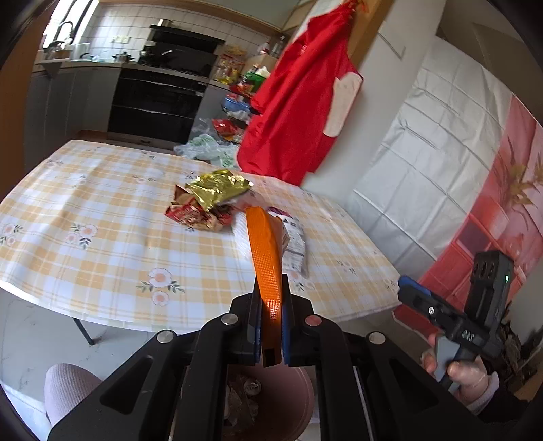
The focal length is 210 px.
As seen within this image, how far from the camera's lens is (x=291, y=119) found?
68.0cm

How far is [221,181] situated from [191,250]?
15.0 cm

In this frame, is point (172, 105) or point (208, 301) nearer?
point (208, 301)

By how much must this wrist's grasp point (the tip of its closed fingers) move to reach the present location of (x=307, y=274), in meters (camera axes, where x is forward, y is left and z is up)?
(0.323, -0.083, -0.076)

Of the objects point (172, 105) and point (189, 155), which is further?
point (172, 105)

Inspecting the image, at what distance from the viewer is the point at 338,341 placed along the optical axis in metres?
0.061

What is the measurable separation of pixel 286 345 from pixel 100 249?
35.1 cm

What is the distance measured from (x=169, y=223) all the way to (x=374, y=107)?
0.910 m

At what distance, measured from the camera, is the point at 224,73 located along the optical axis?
1629 millimetres

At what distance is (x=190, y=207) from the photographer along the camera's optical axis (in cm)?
35.9

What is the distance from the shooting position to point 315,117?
2.244ft

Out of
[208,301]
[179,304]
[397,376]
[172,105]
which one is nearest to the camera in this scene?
[397,376]

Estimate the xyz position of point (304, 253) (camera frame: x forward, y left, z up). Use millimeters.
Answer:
(476, -80, -66)

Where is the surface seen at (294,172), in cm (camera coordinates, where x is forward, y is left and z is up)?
(82.4, -9.8, 21.4)

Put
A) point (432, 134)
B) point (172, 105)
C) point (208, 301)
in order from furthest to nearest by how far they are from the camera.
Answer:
point (172, 105) > point (432, 134) > point (208, 301)

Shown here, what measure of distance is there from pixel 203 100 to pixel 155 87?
1.641 ft

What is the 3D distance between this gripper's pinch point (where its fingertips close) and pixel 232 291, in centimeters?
22.6

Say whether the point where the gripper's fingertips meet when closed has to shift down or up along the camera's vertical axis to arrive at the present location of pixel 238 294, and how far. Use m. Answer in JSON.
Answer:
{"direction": "down", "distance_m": 0.081}

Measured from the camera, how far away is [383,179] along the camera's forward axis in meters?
0.897

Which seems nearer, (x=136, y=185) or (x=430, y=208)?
(x=136, y=185)

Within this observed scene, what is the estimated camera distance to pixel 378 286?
54.1 cm

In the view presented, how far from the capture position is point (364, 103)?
711mm

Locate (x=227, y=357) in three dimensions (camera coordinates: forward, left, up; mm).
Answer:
(60, 14, -45)

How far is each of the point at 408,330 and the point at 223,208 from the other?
4.031 feet

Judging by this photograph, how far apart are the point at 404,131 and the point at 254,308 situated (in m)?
1.067

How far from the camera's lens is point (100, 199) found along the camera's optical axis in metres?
0.339

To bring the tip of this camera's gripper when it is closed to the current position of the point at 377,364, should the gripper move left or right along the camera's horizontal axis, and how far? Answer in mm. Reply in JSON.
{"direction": "right", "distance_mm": 34}
